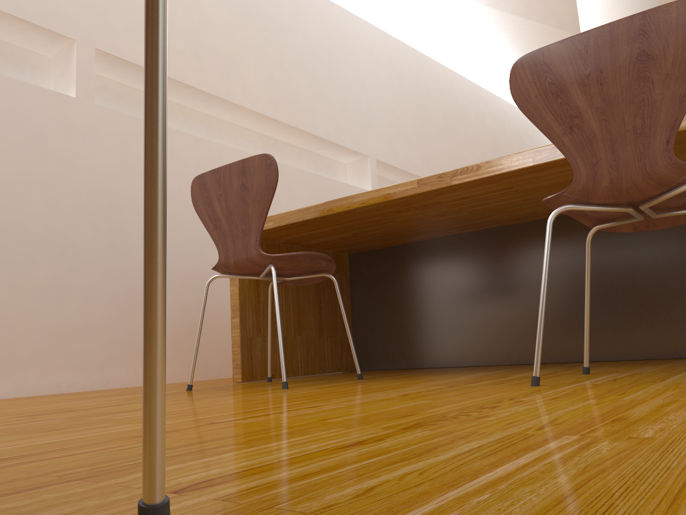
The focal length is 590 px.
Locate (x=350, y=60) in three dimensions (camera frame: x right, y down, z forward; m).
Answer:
(0.05, -1.41, 4.25)

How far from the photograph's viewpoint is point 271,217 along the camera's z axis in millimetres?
2206

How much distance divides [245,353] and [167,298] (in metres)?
0.65

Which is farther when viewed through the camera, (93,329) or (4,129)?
(93,329)

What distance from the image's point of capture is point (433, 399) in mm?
1013

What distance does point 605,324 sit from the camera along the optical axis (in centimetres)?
215

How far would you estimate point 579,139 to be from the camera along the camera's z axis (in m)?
1.20

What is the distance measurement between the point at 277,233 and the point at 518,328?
1.02m

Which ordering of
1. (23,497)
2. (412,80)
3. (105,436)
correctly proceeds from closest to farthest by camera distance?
(23,497), (105,436), (412,80)

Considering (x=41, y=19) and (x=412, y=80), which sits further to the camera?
(x=412, y=80)

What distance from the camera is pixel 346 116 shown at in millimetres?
4105

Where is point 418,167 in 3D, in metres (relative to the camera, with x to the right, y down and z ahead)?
(0.61, -0.73, 4.85)

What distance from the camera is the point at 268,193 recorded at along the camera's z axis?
176cm

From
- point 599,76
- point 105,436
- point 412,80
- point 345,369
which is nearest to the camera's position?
point 105,436

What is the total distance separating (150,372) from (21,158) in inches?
90.4

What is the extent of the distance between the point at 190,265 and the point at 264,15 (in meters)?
1.67

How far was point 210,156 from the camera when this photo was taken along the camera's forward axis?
304 centimetres

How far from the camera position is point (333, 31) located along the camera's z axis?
4129 mm

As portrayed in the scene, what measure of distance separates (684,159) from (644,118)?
2.10 feet

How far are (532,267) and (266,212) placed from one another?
1135mm

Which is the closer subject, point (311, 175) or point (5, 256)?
point (5, 256)

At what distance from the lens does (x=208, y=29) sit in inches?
125

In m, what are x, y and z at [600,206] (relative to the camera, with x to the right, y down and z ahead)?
(0.53, -0.11, 1.22)
